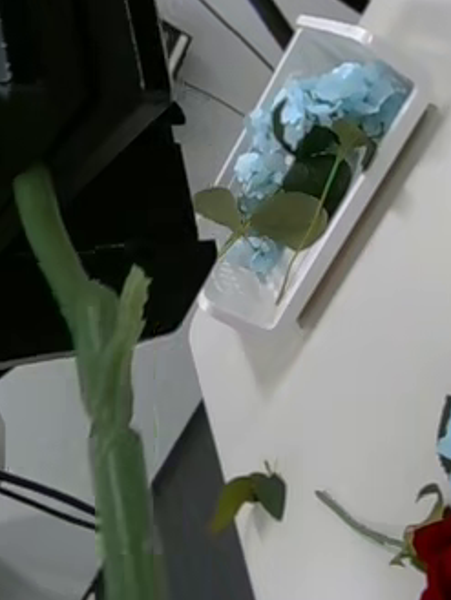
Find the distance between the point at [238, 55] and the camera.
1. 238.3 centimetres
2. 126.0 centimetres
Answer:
1
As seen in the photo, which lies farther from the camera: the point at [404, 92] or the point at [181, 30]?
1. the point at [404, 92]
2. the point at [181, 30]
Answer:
2
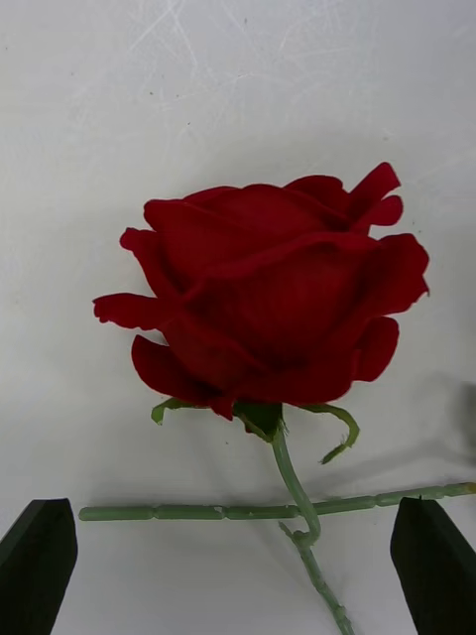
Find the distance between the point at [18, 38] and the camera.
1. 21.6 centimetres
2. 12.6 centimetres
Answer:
2
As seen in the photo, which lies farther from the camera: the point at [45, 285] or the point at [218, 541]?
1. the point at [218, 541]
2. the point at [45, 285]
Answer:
1
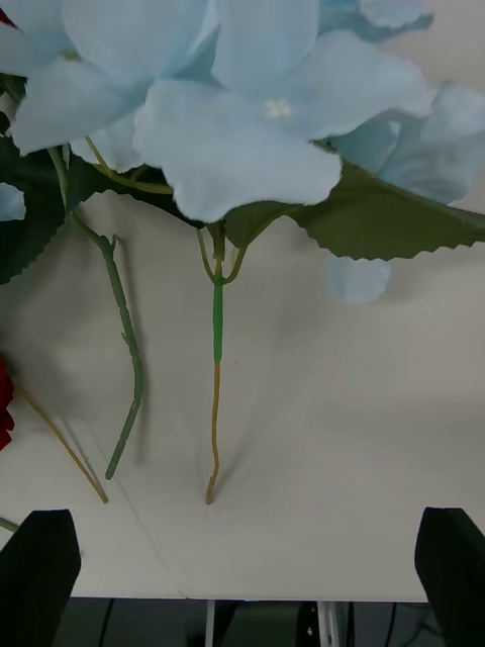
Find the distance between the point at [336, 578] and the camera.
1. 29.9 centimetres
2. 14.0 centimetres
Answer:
1
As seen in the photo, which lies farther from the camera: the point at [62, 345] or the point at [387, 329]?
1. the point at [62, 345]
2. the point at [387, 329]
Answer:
1
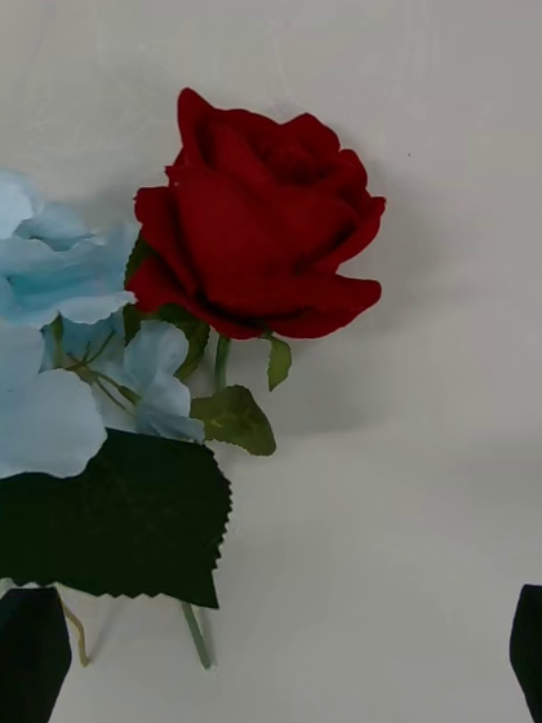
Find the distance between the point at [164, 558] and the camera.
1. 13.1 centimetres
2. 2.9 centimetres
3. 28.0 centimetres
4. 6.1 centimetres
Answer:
1
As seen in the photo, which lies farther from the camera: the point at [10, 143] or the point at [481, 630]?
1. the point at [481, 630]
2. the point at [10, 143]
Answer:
1
